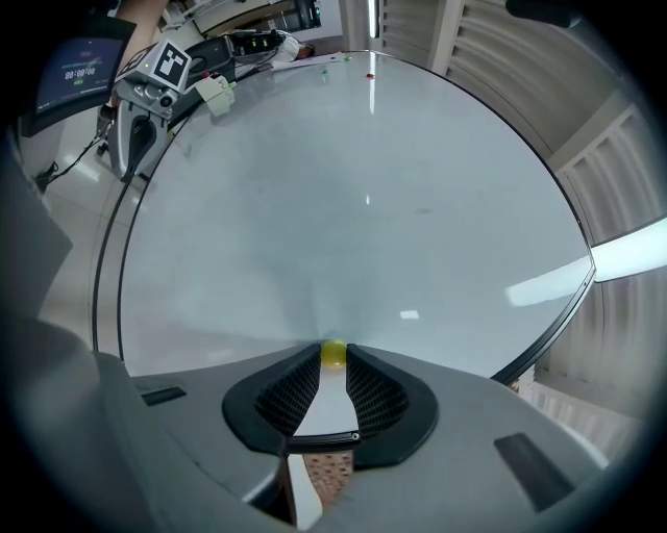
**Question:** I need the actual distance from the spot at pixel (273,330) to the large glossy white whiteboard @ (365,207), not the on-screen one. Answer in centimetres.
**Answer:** about 12.4cm

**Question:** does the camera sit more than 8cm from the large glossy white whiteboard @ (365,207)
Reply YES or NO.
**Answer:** YES

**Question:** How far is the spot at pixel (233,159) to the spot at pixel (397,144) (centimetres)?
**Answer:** about 21.5cm

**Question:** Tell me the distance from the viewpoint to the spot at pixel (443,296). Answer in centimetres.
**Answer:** about 10.3cm

